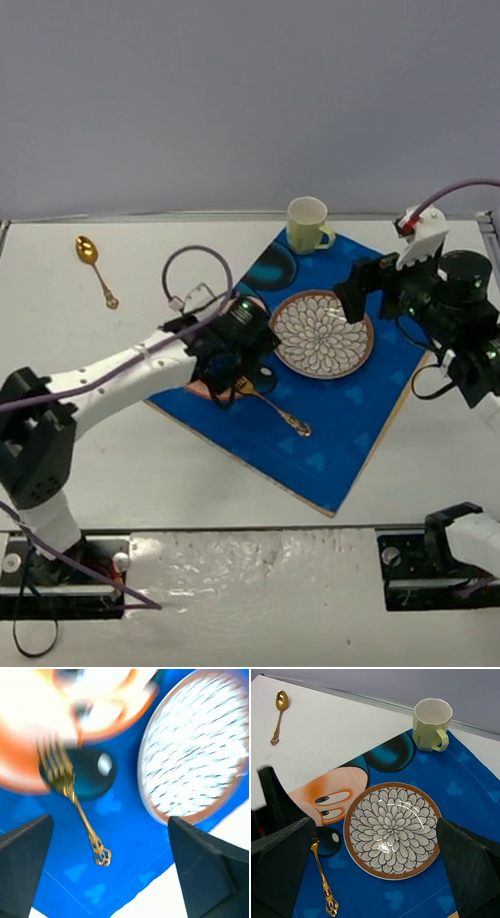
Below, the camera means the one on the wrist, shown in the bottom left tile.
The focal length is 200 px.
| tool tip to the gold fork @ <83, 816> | 4.4 inches |
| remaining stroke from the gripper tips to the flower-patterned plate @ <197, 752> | 6.3 inches |
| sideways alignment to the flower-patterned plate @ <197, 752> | right by 4.8 inches |
